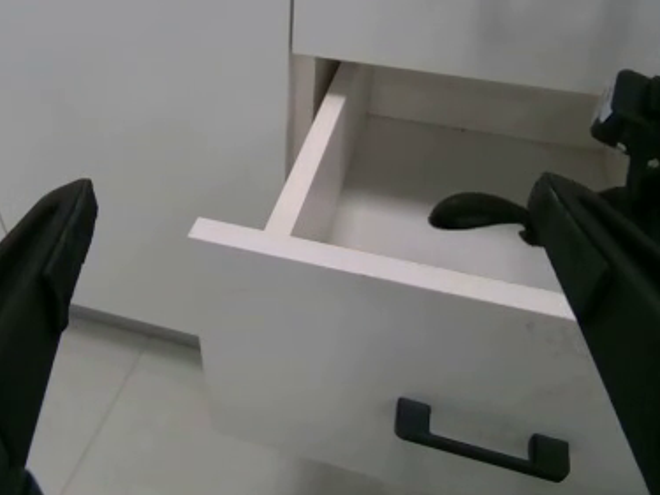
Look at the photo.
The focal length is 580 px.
[request] What distance is the point at 451,16 from the camera at? No need to be exact.
[reply] 44 cm
[request] What distance is the point at 541,131 from the camera at? No need to be exact.
[reply] 71 cm
[request] What distance is the point at 43,182 from the camera at? No need to be exact.
[reply] 64 cm
[request] What distance is the point at 138,228 from the camera at? No need to be exact.
[reply] 66 cm
[request] What distance is the point at 437,469 from the camera at? No need to be exact.
[reply] 42 cm
